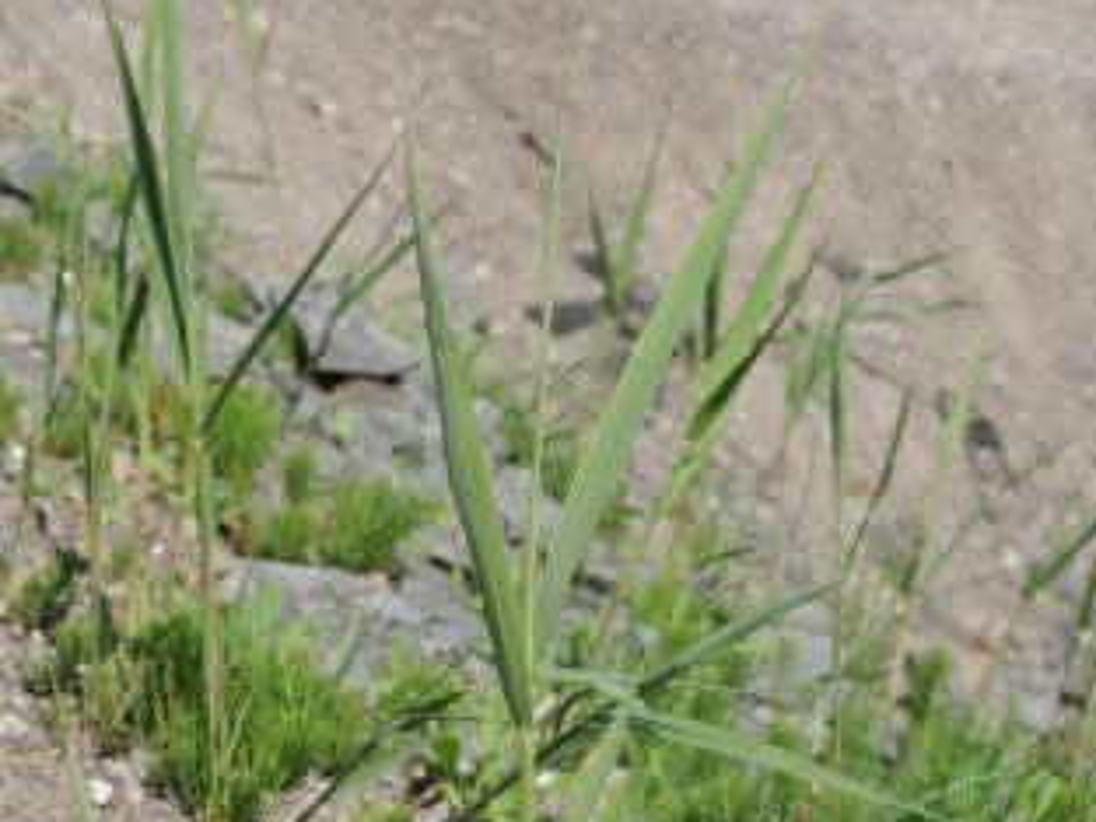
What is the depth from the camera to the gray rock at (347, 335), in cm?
456.6
